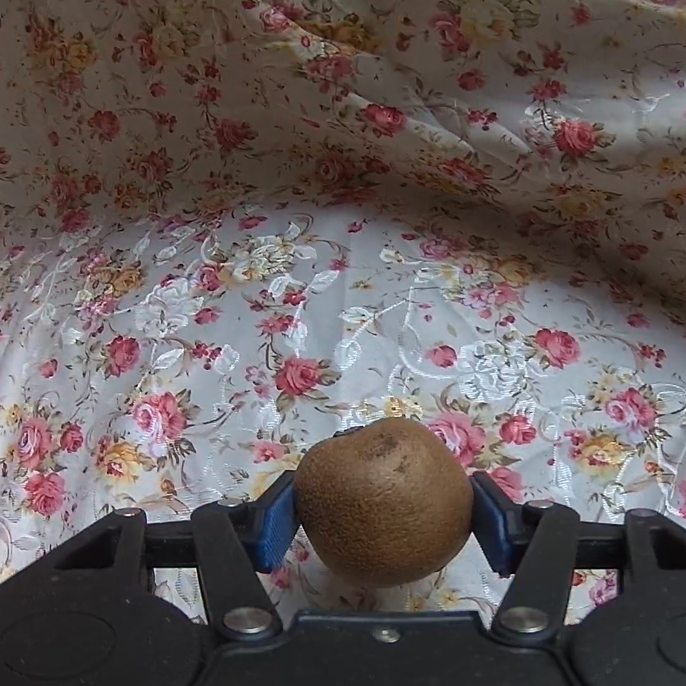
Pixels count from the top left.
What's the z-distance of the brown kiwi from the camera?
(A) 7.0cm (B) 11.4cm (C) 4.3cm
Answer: (B) 11.4cm
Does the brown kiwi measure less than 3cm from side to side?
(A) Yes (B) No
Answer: (B) No
